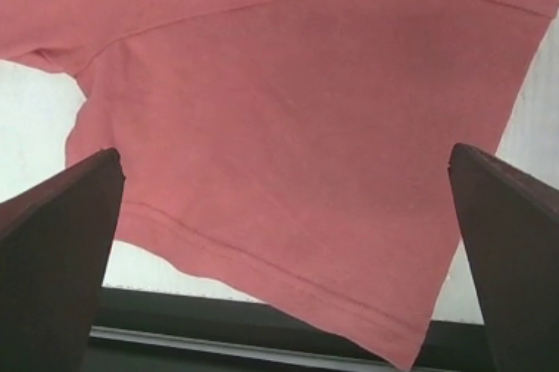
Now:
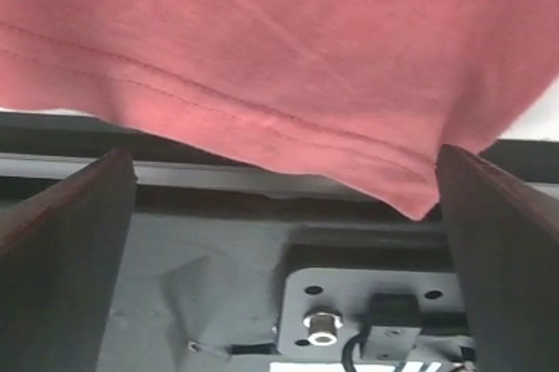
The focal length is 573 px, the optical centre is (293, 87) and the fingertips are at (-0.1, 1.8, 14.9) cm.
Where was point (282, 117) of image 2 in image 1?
[316, 286]
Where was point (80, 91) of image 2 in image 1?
[220, 268]
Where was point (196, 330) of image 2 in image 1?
out of view
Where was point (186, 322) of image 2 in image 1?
out of view
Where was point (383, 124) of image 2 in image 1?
[371, 293]
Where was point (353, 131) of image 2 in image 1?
[356, 299]
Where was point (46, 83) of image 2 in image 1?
[205, 261]
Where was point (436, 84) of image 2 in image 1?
[392, 266]
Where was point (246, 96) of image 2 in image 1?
[297, 272]
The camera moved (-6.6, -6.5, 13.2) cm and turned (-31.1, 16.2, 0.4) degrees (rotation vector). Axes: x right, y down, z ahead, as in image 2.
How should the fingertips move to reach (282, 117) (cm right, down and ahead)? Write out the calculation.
In image 1: (316, 286)
Lens distortion: small
Without the rotation = (316, 286) rotated by (31.1, -16.2, -0.4) degrees = (149, -35)
Parallax in y = -35 - 117 = -152 px
Pixels from centre = -35 - 87 = -122 px
Depth = (focal length * move down - pixels from centre * move ahead) / parallax = (573 * (-6.5) - (-122) * 13.2) / (-152) = (-3724.5 - (-1610.4)) / (-152) = -2114.1 / (-152) = 13.9 cm
Right of the camera = (x - centre x) * depth / focal length = (282 - 293) * 13.9 / 573 = -0.3 cm
Down from the camera = (y - centre y) * depth / focal length = (117 - 87) * 13.9 / 573 = 0.7 cm
From the fingertips = (right, down, depth) - fingertips = (-0.3, 0.7, 13.9) - (-0.1, 1.8, 14.9) = (-0.2, -1.1, -1.0) cm
Between the fingers? maybe
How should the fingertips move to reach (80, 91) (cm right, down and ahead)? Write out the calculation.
In image 1: (220, 268)
Lens distortion: small
Without the rotation = (220, 268) rotated by (31.1, -16.2, -0.4) degrees = (44, -51)
Parallax in y = -51 - 91 = -142 px
Pixels from centre = -51 - 87 = -138 px
Depth = (focal length * move down - pixels from centre * move ahead) / parallax = (573 * (-6.5) - (-138) * 13.2) / (-142) = (-3724.5 - (-1821.6)) / (-142) = -1902.9 / (-142) = 13.4 cm
Right of the camera = (x - centre x) * depth / focal length = (80 - 293) * 13.4 / 573 = -5.0 cm
Down from the camera = (y - centre y) * depth / focal length = (91 - 87) * 13.4 / 573 = 0.1 cm
From the fingertips = (right, down, depth) - fingertips = (-5.0, 0.1, 13.4) - (-0.1, 1.8, 14.9) = (-4.9, -1.7, -1.5) cm
Between the fingers? no
